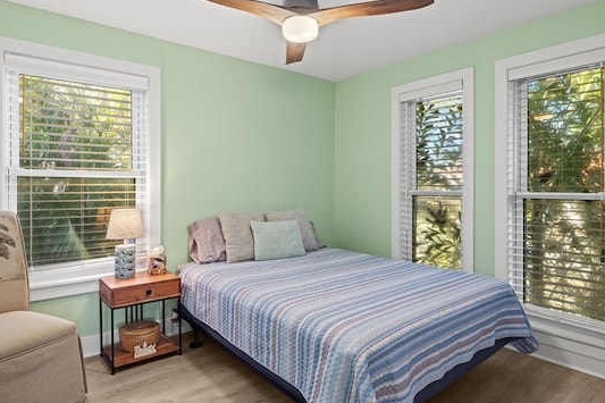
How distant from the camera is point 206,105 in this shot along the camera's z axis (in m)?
3.55

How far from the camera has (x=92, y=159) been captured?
3.06 metres

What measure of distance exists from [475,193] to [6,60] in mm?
3733

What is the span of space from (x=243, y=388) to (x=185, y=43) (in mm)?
2836

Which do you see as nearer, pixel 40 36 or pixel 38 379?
pixel 38 379

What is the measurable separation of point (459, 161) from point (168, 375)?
116 inches

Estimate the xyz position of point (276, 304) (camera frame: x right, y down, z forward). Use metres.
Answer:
(-0.15, 0.58, 2.18)

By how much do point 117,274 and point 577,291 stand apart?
3447 millimetres

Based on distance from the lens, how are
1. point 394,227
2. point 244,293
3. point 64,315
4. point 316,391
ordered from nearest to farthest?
point 316,391, point 244,293, point 64,315, point 394,227

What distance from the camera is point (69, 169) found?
116 inches

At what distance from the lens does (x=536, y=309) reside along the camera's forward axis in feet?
9.93

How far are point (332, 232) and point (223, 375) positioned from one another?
2.33 metres

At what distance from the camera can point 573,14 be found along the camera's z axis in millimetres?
2687

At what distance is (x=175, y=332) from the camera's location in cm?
341

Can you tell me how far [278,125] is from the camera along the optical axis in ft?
13.4

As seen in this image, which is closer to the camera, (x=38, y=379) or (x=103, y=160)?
(x=38, y=379)

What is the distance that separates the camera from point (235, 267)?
3072mm

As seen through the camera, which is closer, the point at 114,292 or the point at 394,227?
the point at 114,292

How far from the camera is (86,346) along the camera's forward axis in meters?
2.98

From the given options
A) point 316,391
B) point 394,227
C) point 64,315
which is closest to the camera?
point 316,391

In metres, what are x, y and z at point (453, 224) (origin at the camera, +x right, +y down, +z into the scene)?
(1.42, 0.21, 3.59)

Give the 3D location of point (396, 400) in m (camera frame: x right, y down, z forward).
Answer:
(0.42, 0.87, 1.71)

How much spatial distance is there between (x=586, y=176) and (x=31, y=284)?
160 inches
